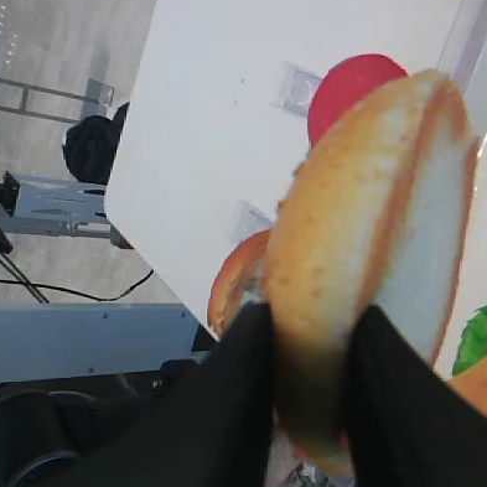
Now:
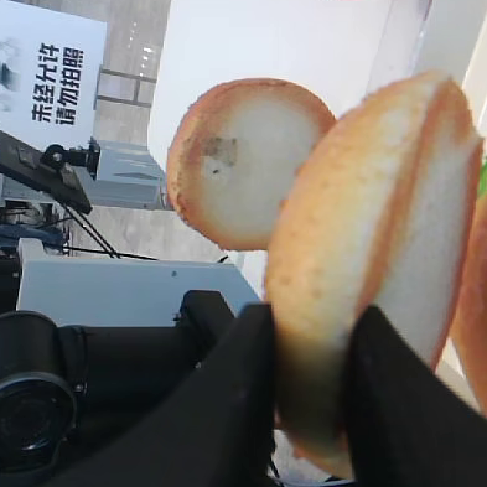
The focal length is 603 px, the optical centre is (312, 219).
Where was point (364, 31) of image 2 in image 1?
hidden
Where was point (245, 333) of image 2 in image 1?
on the gripper
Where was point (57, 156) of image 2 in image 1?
out of view
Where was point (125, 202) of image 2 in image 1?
[37, 234]
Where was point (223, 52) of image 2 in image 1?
[201, 152]
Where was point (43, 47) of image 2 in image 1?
out of view
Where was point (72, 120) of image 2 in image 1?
out of view
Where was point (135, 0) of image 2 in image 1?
out of view
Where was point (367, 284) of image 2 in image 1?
moved
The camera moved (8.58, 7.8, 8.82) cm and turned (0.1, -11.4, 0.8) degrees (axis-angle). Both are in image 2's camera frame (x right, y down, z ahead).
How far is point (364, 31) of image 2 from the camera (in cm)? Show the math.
Same point in image 1: hidden, so can't triangulate
Depth by eye ≈ 34.6 cm
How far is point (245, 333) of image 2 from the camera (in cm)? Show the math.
Same point in image 1: it moves with the camera, so can't triangulate
Depth by eye ≈ 10.3 cm
